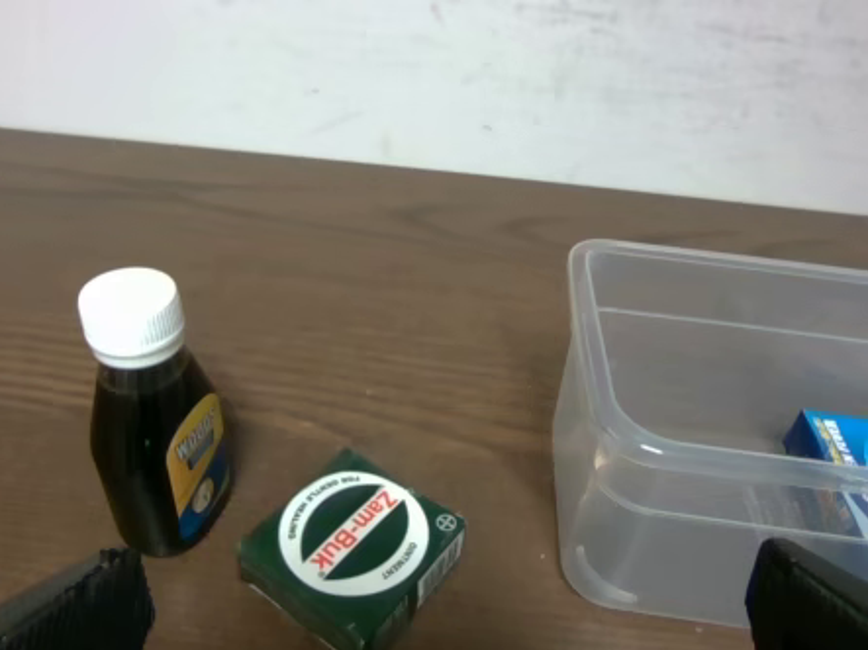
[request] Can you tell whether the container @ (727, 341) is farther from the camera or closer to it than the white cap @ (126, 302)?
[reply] Farther
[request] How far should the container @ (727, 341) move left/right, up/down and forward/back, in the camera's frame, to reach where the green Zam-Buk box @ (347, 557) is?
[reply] Left: 176 millimeters, down: 80 millimeters, back: 82 millimeters
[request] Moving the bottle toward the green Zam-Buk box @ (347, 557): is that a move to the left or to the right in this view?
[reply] Right
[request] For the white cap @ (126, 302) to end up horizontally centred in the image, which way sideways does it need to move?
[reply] Right
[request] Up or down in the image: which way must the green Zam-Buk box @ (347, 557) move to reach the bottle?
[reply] Up
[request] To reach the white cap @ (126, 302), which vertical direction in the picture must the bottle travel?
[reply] Up
